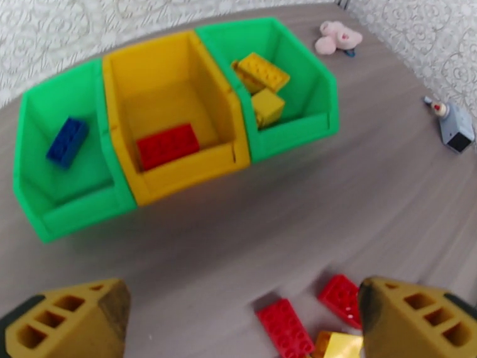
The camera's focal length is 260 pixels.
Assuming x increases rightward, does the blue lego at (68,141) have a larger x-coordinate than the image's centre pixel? no
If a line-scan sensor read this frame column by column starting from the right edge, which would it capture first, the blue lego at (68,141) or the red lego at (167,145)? the red lego
